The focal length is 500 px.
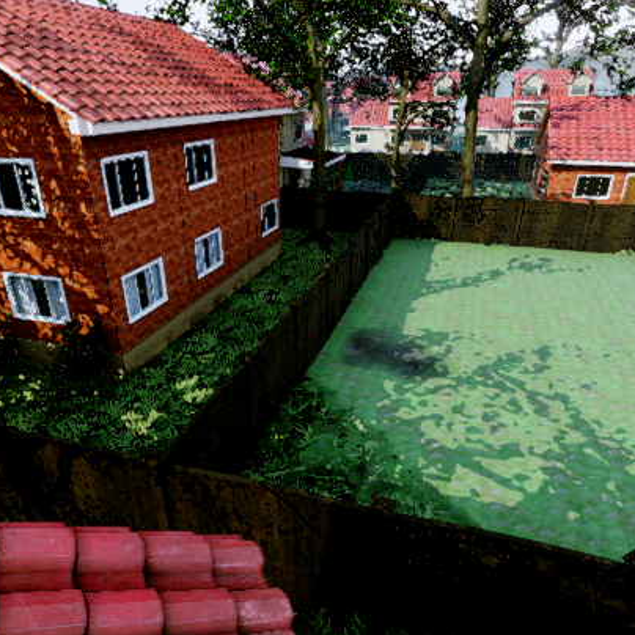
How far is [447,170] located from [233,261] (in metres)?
34.1

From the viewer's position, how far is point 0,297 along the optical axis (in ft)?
47.4

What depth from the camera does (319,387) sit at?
13878 millimetres

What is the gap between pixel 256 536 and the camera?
7.35 metres

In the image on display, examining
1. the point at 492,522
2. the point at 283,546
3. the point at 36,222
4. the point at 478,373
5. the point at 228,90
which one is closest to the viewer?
the point at 283,546

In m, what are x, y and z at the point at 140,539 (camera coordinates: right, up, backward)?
(-1.31, -1.65, -3.59)

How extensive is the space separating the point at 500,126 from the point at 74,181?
62131 millimetres

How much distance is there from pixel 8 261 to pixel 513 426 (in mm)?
14048

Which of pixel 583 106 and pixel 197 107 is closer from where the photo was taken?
pixel 197 107

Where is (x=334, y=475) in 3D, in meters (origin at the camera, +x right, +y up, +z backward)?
(0.34, -3.41, -10.60)

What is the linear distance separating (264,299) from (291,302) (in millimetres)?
6706

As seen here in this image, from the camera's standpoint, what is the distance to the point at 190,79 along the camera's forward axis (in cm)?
1774

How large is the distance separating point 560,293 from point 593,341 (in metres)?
4.59

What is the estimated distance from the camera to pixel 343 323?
18.0m

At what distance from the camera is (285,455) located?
11.0 meters

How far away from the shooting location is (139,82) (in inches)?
576

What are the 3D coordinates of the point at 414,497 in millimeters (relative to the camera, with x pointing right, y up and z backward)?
(1948, -3666, -10011)

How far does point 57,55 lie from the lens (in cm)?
1282

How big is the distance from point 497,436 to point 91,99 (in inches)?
485

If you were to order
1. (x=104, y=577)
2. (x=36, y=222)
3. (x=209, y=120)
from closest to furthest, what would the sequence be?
1. (x=104, y=577)
2. (x=36, y=222)
3. (x=209, y=120)

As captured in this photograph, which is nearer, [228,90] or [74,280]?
[74,280]

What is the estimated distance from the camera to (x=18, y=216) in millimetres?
13124

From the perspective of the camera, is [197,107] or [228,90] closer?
[197,107]
